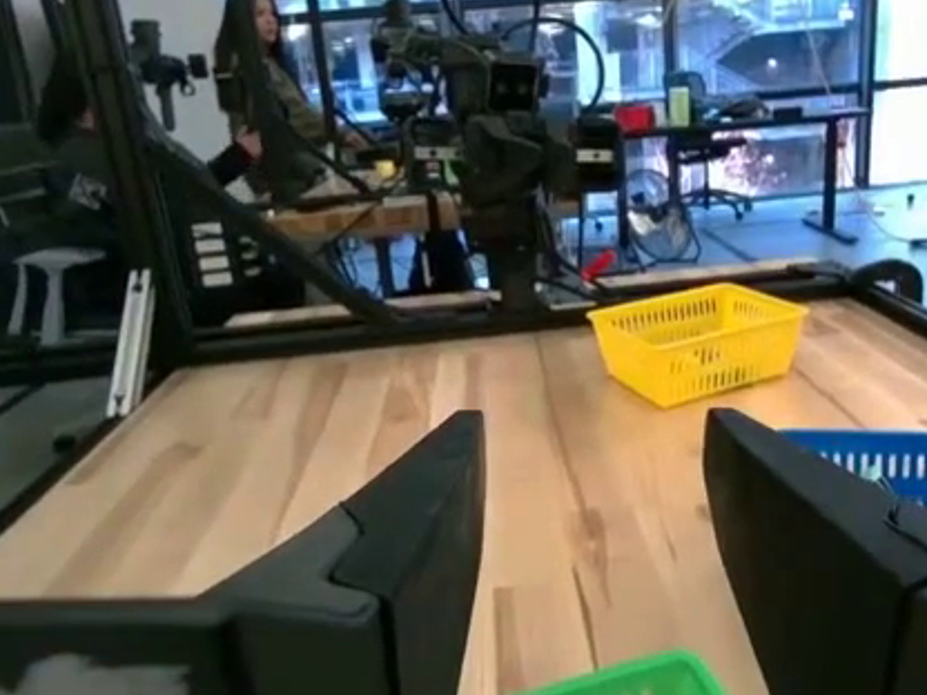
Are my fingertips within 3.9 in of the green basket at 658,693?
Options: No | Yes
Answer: No
